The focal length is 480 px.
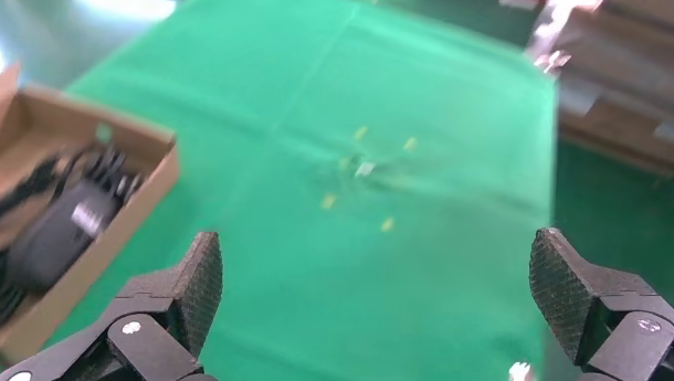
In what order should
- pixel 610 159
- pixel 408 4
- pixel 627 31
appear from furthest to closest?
pixel 408 4 → pixel 610 159 → pixel 627 31

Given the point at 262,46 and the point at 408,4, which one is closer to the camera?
the point at 262,46

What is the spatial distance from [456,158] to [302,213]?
21.3 centimetres

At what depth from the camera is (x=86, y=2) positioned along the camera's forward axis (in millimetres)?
2196

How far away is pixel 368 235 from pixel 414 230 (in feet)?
0.169

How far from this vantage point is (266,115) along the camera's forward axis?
1.961 ft

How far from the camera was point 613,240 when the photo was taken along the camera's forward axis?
1585 millimetres

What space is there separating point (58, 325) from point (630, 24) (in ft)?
5.699

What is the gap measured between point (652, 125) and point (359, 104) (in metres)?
1.531

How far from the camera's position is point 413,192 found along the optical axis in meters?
0.537

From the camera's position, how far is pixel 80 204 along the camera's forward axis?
16.37 inches

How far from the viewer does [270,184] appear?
0.517 meters

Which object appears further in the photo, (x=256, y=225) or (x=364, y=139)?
(x=364, y=139)

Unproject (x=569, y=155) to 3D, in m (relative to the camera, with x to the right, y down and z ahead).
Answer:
(0.906, -0.137, 1.858)

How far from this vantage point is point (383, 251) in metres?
0.474

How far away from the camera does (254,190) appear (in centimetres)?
51.0

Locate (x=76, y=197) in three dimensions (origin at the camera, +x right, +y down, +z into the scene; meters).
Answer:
(-0.224, 0.006, 0.418)

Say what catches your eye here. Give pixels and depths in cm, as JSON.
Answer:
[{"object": "box", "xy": [22, 337], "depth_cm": 34.2}]
